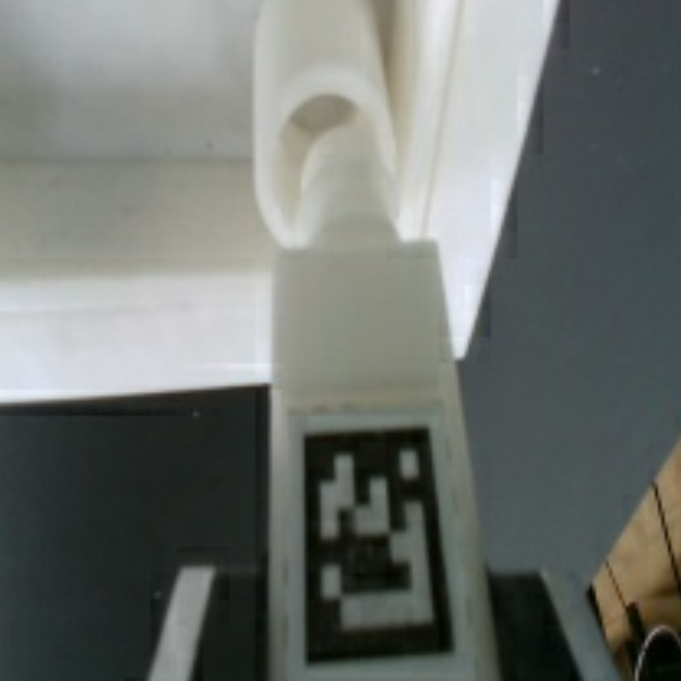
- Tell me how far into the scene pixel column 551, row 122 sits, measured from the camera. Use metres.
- 0.161 metres.
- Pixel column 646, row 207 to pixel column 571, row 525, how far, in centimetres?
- They're about 13.6 centimetres apart.
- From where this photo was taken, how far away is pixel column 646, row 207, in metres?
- About 0.184 metres from the camera.
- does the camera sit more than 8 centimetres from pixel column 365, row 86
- Yes
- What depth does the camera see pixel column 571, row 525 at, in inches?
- 11.4 inches or so.
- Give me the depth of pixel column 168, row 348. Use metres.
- Roughly 0.141 metres.
